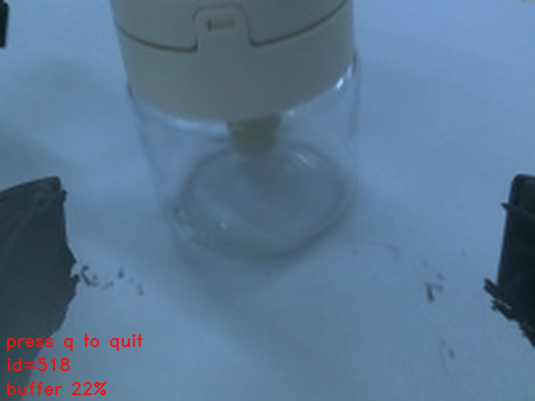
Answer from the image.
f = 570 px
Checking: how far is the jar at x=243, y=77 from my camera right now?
16.5 cm
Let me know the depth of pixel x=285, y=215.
21.6 cm
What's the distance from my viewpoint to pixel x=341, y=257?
22.5 cm
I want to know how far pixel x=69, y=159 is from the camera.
28.2 cm
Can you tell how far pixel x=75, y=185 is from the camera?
26.8 cm
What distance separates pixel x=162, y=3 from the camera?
15.3 cm
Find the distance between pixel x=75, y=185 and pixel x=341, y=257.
13.1 cm
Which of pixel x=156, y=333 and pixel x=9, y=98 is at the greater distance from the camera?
Pixel x=9, y=98
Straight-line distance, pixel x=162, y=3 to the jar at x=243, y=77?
3.1 cm
